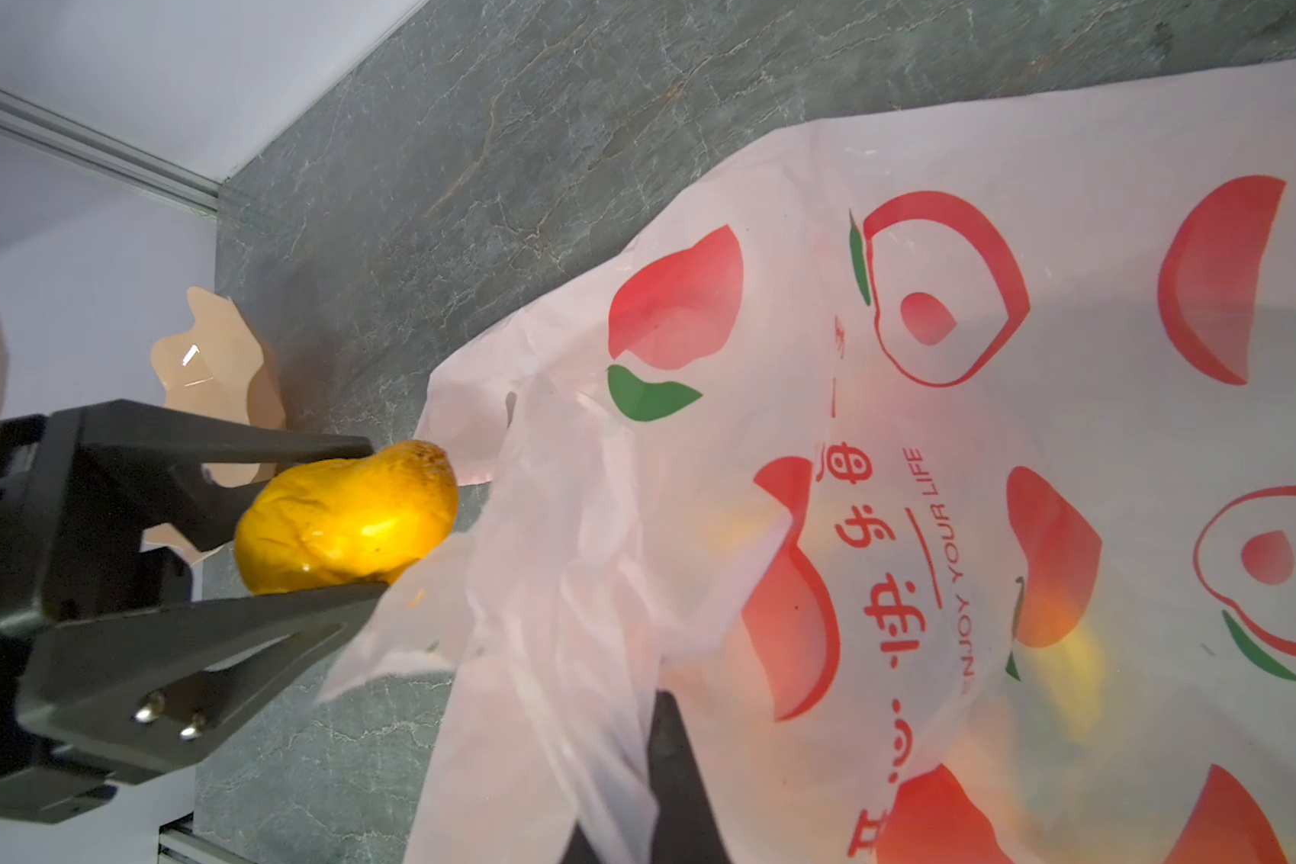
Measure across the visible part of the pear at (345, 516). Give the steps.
Physical size ≈ 3.9 cm
Opposite edges: (333, 459), (360, 582)
Size in the image = √((360 - 333)² + (582 - 459)²) = 126 px
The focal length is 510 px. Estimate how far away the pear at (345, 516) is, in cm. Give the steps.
Distance from the camera = focal length · physical size / size in the image = 510 · 3.9 / 126 = 15.8 cm
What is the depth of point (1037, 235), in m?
0.20
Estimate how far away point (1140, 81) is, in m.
0.20
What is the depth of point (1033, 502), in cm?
19.1
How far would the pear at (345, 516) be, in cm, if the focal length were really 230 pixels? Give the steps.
Distance from the camera = focal length · physical size / size in the image = 230 · 3.9 / 126 = 7.1 cm
